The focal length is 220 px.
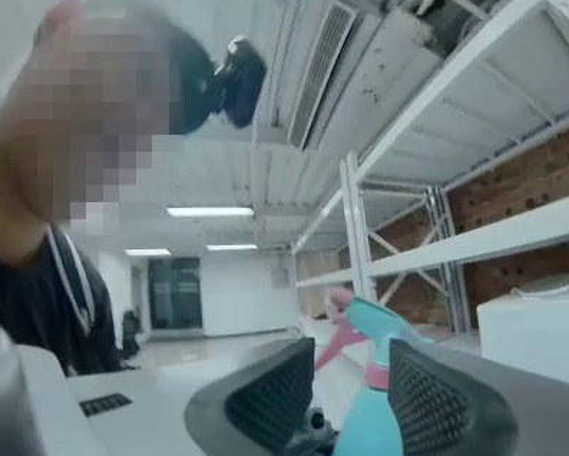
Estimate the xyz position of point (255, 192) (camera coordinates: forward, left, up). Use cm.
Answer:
(354.9, 46.8, 56.1)

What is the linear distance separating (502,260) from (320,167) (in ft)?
7.917

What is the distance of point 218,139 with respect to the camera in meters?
2.009

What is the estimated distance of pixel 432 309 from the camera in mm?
1183

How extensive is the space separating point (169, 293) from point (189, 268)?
0.931 meters

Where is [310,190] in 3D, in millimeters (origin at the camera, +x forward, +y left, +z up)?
(3508, -407, 623)

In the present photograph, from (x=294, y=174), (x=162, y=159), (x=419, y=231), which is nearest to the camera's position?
(x=419, y=231)

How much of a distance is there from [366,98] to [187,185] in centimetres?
277.3

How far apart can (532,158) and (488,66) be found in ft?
1.984

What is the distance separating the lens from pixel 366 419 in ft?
0.379

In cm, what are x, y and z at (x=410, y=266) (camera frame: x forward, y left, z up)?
(54.5, -35.9, -11.2)

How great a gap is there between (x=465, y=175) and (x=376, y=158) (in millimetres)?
592

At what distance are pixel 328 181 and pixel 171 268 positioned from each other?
5504 millimetres

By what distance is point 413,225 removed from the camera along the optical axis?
1.395 m

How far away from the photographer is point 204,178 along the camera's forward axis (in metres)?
3.052

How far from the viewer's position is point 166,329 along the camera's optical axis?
5978 mm

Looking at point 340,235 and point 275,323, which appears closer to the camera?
point 340,235

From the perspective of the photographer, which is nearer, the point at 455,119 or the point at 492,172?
the point at 455,119

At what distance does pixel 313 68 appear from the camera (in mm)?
1217

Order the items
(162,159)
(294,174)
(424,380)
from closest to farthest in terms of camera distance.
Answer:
(424,380), (162,159), (294,174)

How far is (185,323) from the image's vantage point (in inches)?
240.67

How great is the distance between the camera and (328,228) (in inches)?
71.65

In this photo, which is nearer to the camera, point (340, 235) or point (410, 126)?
point (410, 126)
